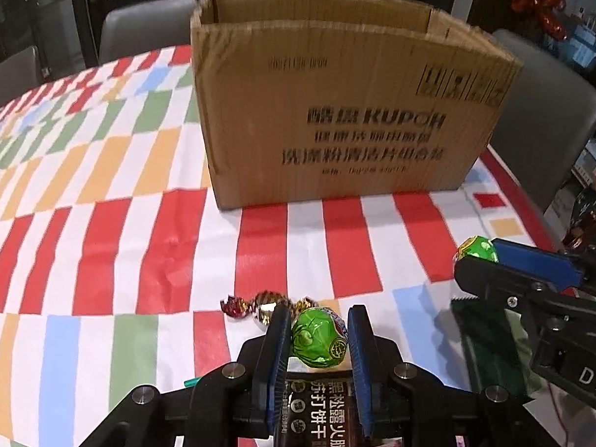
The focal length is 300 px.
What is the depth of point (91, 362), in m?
0.15
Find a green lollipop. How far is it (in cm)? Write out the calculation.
Position in the image: (318, 337)
Endpoints: (318, 307), (318, 367)
Size in the image = 367 - 307 = 60 px
Physical size ≈ 2.4 cm
Depth = focal length · physical size / size in the image = 300 · 2.4 / 60 = 12.0 cm
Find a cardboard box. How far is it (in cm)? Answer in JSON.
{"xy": [323, 95], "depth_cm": 16.9}
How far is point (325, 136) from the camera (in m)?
0.20
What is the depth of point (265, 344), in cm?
8.9
